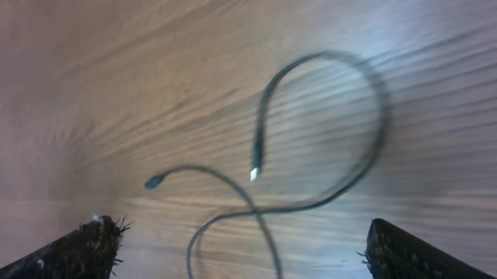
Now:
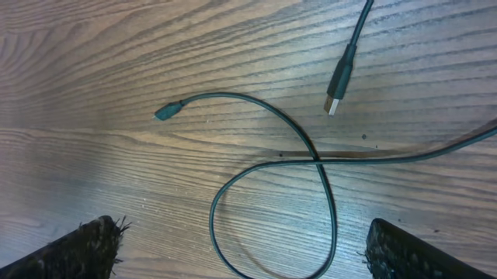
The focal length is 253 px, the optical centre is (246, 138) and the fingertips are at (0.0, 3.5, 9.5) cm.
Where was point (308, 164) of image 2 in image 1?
[250, 215]
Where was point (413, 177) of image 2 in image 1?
[319, 220]
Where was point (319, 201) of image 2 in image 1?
[263, 243]
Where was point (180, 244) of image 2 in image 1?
out of view
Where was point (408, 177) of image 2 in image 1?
[316, 220]
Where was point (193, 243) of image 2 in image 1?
out of view
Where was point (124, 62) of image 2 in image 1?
[123, 148]
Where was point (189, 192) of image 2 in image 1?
[174, 243]
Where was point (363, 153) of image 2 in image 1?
[284, 204]
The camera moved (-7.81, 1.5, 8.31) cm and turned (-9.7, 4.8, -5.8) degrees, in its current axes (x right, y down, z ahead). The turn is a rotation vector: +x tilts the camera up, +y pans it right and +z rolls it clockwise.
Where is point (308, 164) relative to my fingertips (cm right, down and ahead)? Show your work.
Same point in image 1: (250, 215)
Lens distortion: small
Corrected for the turn = (250, 215) rotated by (9.7, -4.8, 5.8) degrees = (224, 169)
Shift in x = 224 − 308 = -84 px
Pixels from centre = 224 − 246 = -22 px
Depth = (focal length × move right − pixels from centre × move ahead) / shift = (253 × (-7.81) − (-22) × 8.31) / (-84) = (-1975.93 − (-182.82)) / (-84) = -1793.11 / (-84) = 21.3 cm
Right of the camera = (x − centre x) × depth / focal length = (308 − 246) × 21.3 / 253 = 5.2 cm
Down from the camera = (y − centre y) × depth / focal length = (164 − 138) × 21.3 / 253 = 2.2 cm
Offset = (right, down, depth) − fingertips = (5.2, 2.2, 21.3) − (0.0, 3.5, 9.5) = (5.2, -1.3, 11.8) cm
Between the fingers? no
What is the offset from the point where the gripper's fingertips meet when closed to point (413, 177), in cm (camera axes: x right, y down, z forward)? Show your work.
Same point in image 1: (319, 220)
Lens distortion: small
Corrected for the turn = (319, 220) rotated by (9.7, -4.8, 5.8) degrees = (288, 179)
Shift in x = 288 − 413 = -125 px
Pixels from centre = 288 − 246 = 42 px
Depth = (focal length × move right − pixels from centre × move ahead) / shift = (253 × (-7.81) − 42 × 8.31) / (-125) = (-1975.93 − 349.02) / (-125) = -2324.95 / (-125) = 18.6 cm
Right of the camera = (x − centre x) × depth / focal length = (413 − 246) × 18.6 / 253 = 12.3 cm
Down from the camera = (y − centre y) × depth / focal length = (177 − 138) × 18.6 / 253 = 2.9 cm
Offset = (right, down, depth) − fingertips = (12.3, 2.9, 18.6) − (0.0, 3.5, 9.5) = (12.3, -0.6, 9.1) cm
Between the fingers? no
